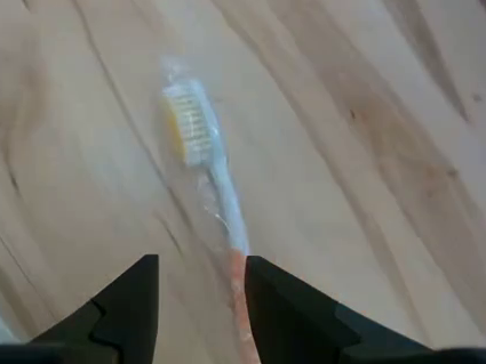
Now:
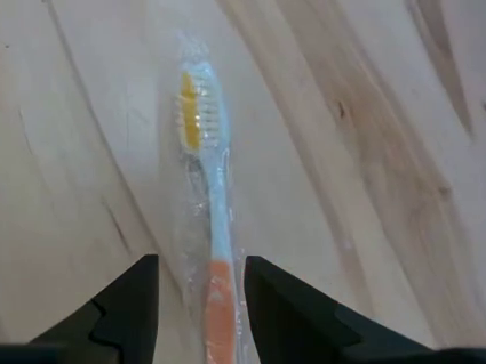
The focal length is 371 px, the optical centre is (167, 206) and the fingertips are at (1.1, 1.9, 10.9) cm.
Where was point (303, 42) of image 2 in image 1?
[311, 58]
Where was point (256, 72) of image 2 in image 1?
[274, 87]
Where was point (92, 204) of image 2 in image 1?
[145, 217]
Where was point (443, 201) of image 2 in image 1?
[452, 182]
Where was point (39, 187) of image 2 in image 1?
[98, 205]
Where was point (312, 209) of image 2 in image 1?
[337, 200]
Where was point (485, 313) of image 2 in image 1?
out of view
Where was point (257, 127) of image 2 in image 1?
[280, 134]
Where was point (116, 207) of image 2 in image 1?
[167, 218]
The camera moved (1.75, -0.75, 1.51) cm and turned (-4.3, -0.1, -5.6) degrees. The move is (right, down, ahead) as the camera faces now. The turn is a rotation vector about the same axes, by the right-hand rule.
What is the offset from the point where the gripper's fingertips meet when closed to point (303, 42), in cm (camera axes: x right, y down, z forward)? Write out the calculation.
Match in image 1: (311, 58)
Lens distortion: small
Without the rotation = (311, 58) rotated by (4.3, 0.1, 5.6) degrees = (332, 40)
Shift in x = 332 − 303 = 29 px
Pixels from centre = 332 − 167 = 165 px
Depth = (focal length × move right − pixels from centre × move ahead) / shift = (371 × 1.75 − 165 × 1.51) / 29 = (649.25 − 249.15) / 29 = 400.1 / 29 = 13.8 cm
Right of the camera = (x − centre x) × depth / focal length = (303 − 167) × 13.8 / 371 = 5.1 cm
Down from the camera = (y − centre y) × depth / focal length = (42 − 206) × 13.8 / 371 = -6.1 cm
From the fingertips = (right, down, depth) − fingertips = (5.1, -6.1, 13.8) − (1.1, 1.9, 10.9) = (4.0, -8.0, 2.9) cm
Would closing now pinch that exact spot? no
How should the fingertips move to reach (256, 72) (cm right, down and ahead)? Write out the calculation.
Match in image 1: (274, 87)
Lens distortion: small
Without the rotation = (274, 87) rotated by (4.3, 0.1, 5.6) degrees = (290, 67)
Shift in x = 290 − 256 = 34 px
Pixels from centre = 290 − 167 = 123 px
Depth = (focal length × move right − pixels from centre × move ahead) / shift = (371 × 1.75 − 123 × 1.51) / 34 = (649.25 − 185.73) / 34 = 463.52 / 34 = 13.6 cm
Right of the camera = (x − centre x) × depth / focal length = (256 − 167) × 13.6 / 371 = 3.3 cm
Down from the camera = (y − centre y) × depth / focal length = (72 − 206) × 13.6 / 371 = -4.9 cm
From the fingertips = (right, down, depth) − fingertips = (3.3, -4.9, 13.6) − (1.1, 1.9, 10.9) = (2.2, -6.8, 2.7) cm
Would closing now pinch that exact spot? no
